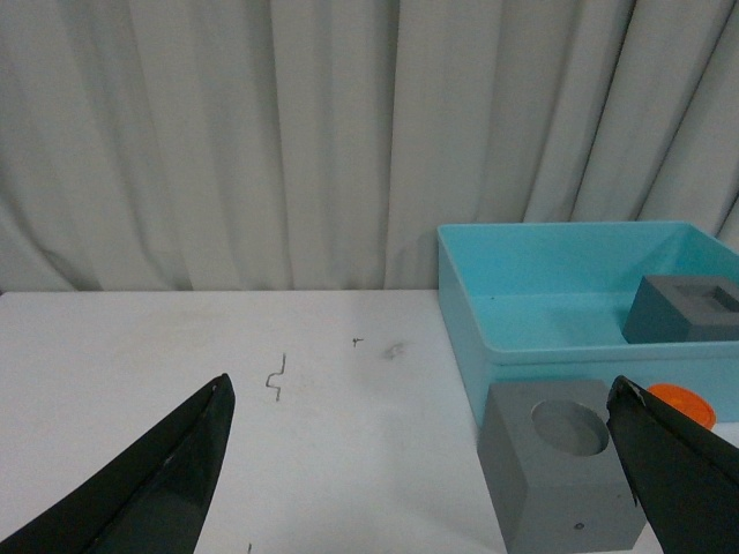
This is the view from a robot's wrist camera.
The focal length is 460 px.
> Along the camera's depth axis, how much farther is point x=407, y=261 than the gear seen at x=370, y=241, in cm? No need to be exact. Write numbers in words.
not in the image
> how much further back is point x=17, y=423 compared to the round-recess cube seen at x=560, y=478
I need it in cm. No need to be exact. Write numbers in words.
fifteen centimetres
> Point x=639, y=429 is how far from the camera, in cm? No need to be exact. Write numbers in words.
nine centimetres
